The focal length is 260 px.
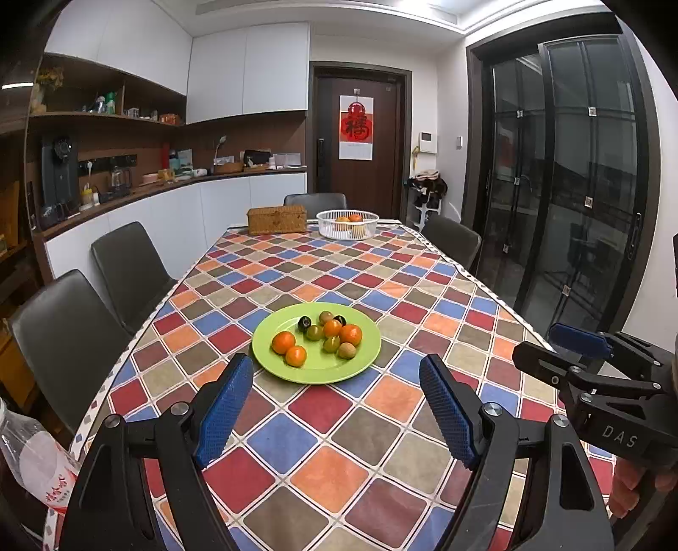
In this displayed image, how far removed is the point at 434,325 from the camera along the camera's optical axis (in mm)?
506

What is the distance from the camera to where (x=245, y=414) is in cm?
31.2

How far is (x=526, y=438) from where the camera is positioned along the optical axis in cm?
6.1

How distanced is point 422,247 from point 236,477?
36.91 inches

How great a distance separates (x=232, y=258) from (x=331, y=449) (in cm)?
71.8

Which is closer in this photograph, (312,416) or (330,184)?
(312,416)

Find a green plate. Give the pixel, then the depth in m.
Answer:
[271, 360], 0.391 m

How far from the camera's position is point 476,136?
1.57m

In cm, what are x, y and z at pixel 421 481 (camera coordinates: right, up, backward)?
(9.7, -22.0, -22.6)

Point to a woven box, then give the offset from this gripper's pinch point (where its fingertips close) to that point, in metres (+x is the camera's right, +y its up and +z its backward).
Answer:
(276, 219), offset (-0.249, 0.322, -0.924)

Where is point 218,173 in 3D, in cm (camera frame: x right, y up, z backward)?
(-100.0, 97.3, -191.5)

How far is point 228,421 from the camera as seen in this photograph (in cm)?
9.0

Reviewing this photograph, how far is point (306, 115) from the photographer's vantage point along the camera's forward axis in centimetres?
186.0

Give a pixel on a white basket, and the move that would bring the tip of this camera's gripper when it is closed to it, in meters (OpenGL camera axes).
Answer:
(348, 224), offset (0.045, 0.271, -0.814)

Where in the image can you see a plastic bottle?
(30, 458)

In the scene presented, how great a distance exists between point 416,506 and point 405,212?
2.51 metres

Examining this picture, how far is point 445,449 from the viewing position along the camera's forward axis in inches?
10.29

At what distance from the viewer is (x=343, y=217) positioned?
1107 millimetres

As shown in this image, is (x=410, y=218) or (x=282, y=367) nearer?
(x=282, y=367)

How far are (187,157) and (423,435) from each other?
2602 mm

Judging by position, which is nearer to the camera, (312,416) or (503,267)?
(312,416)
